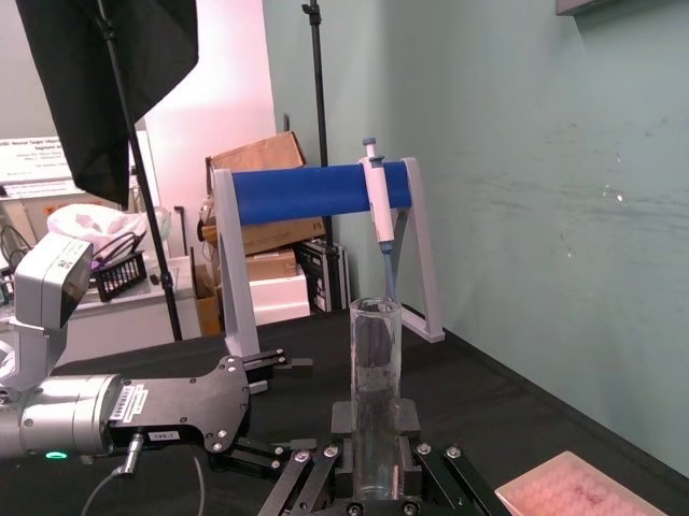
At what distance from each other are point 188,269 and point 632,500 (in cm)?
129.6

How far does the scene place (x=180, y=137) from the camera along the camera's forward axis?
2412 millimetres

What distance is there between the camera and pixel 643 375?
2.246ft

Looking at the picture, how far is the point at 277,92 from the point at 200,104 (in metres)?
0.442

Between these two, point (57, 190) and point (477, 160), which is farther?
point (57, 190)

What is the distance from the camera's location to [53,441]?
291mm

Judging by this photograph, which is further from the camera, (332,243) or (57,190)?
(57,190)

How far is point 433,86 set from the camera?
1.070 m

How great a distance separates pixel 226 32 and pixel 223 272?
228.1 centimetres

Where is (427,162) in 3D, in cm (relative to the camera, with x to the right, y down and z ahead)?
(21.4, -27.6, 114.4)

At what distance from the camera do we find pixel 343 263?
5.774 feet

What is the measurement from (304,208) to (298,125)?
1.688 m

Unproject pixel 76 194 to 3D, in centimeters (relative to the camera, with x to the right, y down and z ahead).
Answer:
(-98.5, -25.7, 152.3)

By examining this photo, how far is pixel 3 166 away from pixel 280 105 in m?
1.500

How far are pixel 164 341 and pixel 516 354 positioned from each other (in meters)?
0.909

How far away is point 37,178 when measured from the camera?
7.539ft

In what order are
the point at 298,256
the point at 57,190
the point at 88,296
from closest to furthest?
1. the point at 88,296
2. the point at 298,256
3. the point at 57,190

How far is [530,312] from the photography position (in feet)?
2.928

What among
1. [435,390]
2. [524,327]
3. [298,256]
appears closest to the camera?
[435,390]

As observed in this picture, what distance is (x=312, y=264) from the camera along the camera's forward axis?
5.856 feet

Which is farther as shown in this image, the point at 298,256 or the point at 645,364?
the point at 298,256

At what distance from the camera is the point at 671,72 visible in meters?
0.578

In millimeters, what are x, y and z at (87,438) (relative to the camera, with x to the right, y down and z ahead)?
(-182, 121, 293)
